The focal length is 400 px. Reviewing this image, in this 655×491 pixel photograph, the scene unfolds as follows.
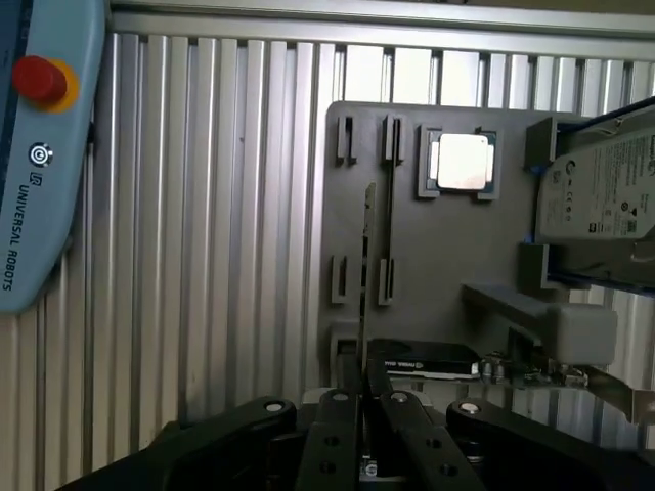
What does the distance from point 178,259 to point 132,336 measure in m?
0.076

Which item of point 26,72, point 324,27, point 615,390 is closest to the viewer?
point 615,390

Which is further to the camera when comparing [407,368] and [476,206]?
[476,206]

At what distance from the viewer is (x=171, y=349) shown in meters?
0.333

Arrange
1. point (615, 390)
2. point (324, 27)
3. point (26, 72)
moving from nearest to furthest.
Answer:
point (615, 390) < point (26, 72) < point (324, 27)

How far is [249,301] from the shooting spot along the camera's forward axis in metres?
0.333

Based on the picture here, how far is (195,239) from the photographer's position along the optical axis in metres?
0.330

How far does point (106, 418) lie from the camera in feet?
1.094

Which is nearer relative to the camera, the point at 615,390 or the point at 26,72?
the point at 615,390

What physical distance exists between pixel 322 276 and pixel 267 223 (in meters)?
0.063

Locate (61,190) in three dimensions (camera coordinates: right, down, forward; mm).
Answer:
(-191, -43, 288)

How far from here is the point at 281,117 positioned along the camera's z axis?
0.329 metres

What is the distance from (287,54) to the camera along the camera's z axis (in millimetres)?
330

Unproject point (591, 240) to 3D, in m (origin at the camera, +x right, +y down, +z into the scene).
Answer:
(0.170, -0.006, 0.257)

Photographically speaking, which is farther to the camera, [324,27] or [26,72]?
[324,27]

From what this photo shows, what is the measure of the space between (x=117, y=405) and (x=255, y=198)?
0.683 feet

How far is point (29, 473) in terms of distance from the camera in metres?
0.336

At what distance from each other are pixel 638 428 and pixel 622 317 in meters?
0.099

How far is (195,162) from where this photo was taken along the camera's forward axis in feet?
1.080

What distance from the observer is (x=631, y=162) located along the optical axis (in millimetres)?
226

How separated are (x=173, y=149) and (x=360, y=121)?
0.505 ft

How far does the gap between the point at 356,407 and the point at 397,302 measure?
0.229m

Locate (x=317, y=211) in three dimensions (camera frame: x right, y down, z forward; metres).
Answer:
(-0.007, -0.032, 0.331)
